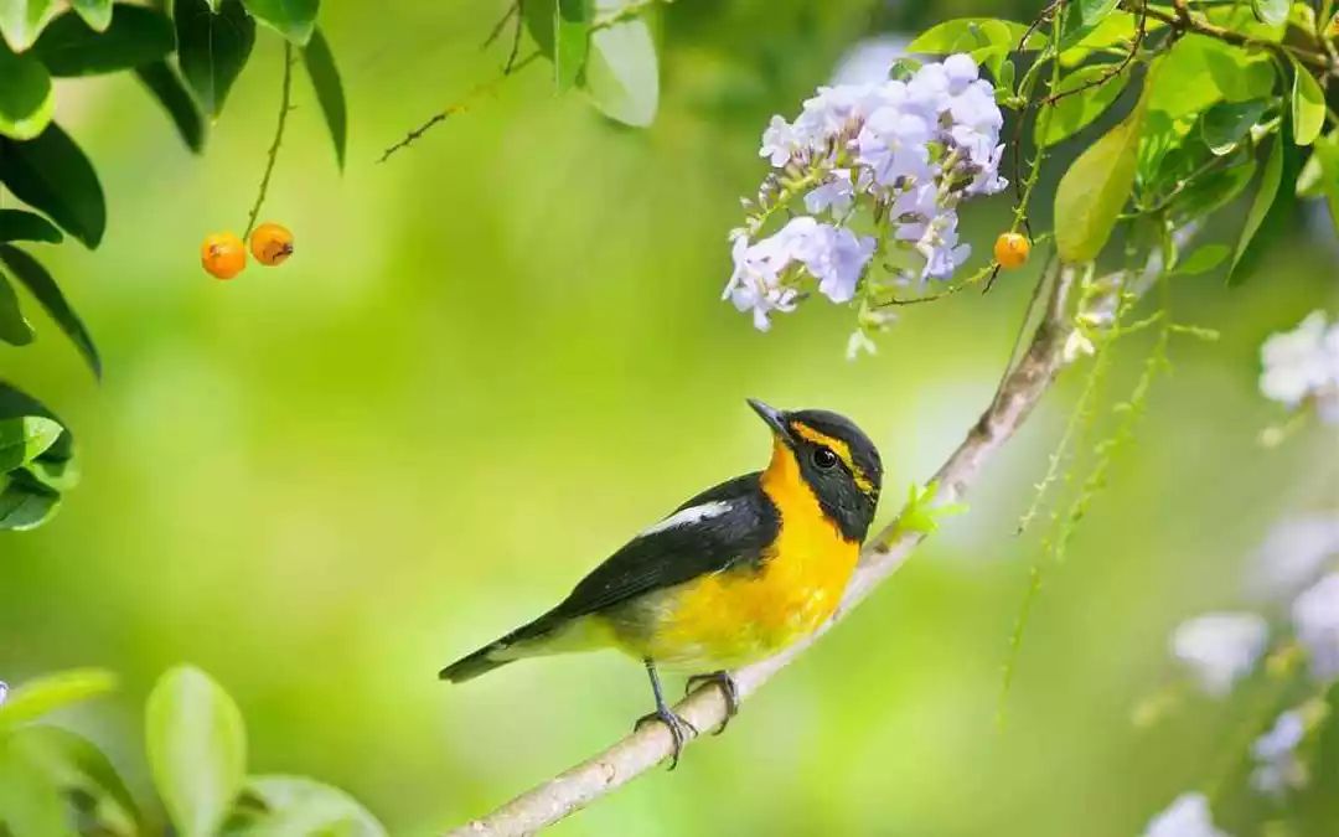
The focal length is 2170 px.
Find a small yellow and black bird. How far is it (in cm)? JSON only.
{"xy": [722, 568], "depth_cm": 53.2}
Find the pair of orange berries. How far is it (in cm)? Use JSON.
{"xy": [234, 253], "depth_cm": 53.1}
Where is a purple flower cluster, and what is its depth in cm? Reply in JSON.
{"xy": [869, 184], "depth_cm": 49.1}
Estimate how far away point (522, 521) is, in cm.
58.3
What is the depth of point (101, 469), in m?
0.576
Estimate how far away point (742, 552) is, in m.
0.532
